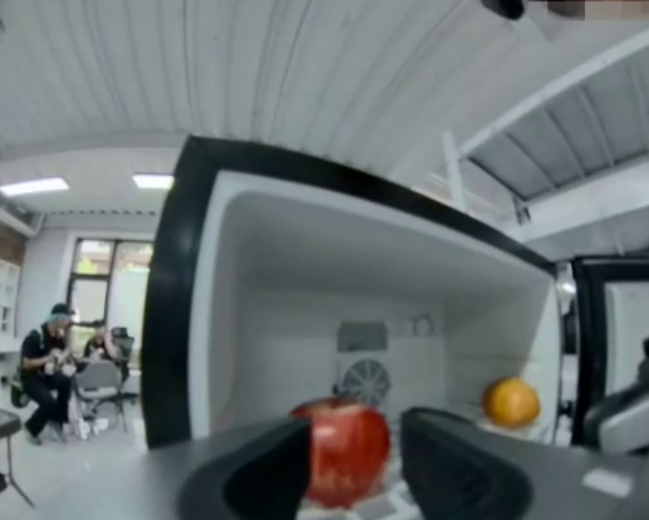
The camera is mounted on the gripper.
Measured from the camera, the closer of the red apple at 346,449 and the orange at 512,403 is the red apple.
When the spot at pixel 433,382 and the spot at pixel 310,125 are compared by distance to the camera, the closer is the spot at pixel 433,382.
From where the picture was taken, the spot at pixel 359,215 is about 12.9 centimeters away.
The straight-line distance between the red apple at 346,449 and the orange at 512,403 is 20.9 centimeters.
